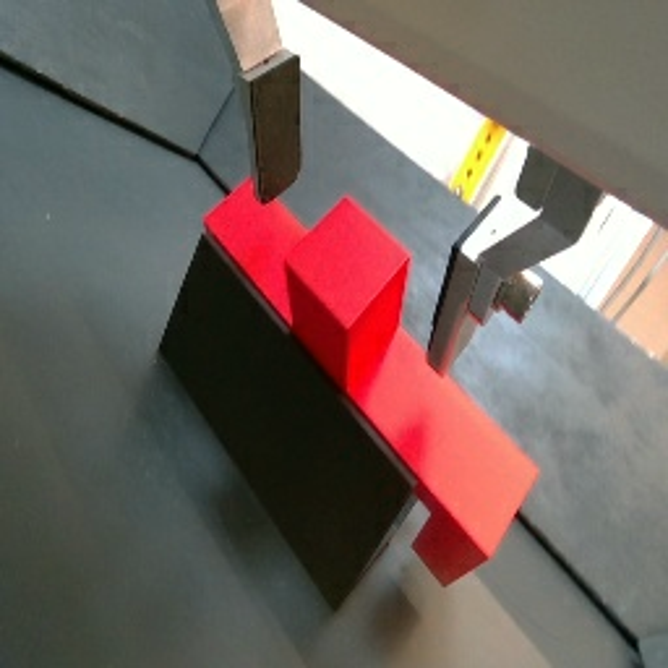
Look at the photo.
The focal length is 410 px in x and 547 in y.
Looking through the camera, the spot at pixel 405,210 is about 46.2 cm away.
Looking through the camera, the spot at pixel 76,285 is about 18.9 cm away.
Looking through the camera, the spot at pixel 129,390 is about 16.3 cm away.
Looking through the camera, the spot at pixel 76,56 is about 36.8 cm away.
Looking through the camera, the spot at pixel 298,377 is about 15.5 cm away.
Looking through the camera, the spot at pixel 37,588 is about 9.7 cm away.
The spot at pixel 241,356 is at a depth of 16.9 cm.
